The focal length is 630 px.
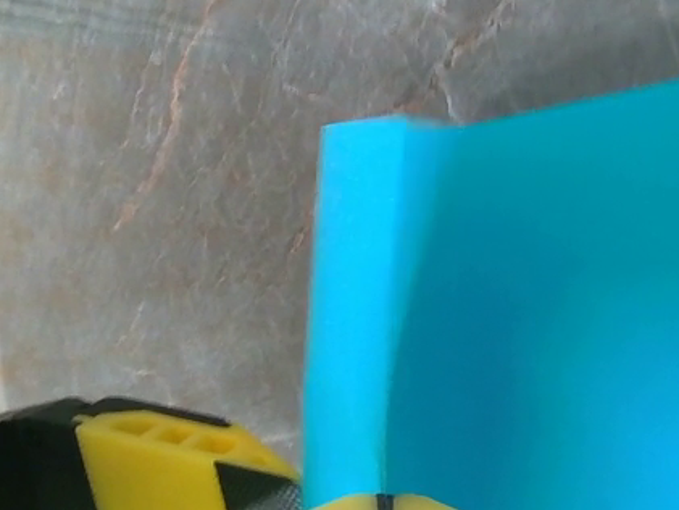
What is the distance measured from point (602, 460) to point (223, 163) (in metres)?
0.180

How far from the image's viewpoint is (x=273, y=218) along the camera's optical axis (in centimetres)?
22.6

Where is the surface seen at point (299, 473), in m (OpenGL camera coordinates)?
(-0.010, -0.053, -0.151)

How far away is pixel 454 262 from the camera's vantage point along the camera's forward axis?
0.149m

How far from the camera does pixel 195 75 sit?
26.4 cm

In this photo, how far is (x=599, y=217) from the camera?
12.2cm

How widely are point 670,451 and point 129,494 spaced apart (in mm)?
126

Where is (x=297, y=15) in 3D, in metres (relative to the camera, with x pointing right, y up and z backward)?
(-0.013, 0.076, -0.206)

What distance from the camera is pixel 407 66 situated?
0.169 m

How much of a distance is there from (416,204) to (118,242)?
0.770ft

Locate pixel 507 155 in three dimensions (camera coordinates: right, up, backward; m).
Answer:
(0.037, 0.022, -0.139)

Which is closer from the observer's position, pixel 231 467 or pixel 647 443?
pixel 647 443

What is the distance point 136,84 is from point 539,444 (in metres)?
0.259

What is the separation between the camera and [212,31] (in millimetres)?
251

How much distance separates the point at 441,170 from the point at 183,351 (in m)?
0.182

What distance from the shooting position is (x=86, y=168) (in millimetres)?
380

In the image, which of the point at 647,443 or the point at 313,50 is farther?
the point at 313,50

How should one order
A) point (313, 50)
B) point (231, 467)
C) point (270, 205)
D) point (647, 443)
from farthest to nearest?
point (270, 205) → point (313, 50) → point (231, 467) → point (647, 443)

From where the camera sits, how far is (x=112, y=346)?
369 mm

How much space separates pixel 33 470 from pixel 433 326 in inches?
4.33

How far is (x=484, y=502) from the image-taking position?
0.142 metres

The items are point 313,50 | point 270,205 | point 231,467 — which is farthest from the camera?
point 270,205

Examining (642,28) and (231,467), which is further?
(231,467)
